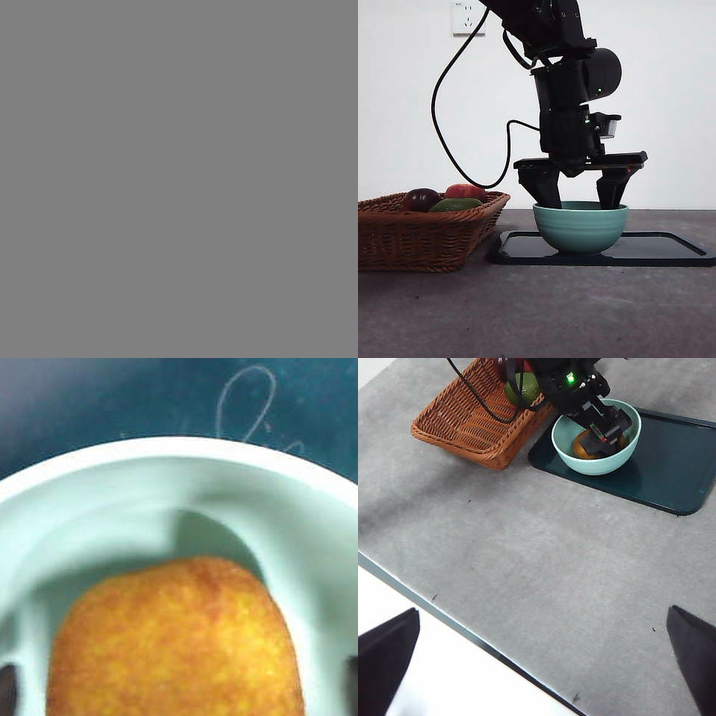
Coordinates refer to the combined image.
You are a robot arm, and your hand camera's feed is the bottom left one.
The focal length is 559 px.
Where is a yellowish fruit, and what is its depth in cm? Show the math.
Pixel: (175, 699)
Edges: (47, 695), (301, 695)
Apparent size = 301 - 47 = 254 px
Real size ≈ 5.1 cm
Distance from the camera = focal length · real size / apparent size = 559 · 5.1 / 254 = 11.2 cm
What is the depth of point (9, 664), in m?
0.120
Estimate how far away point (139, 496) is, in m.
0.132
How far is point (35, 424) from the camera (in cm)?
14.7
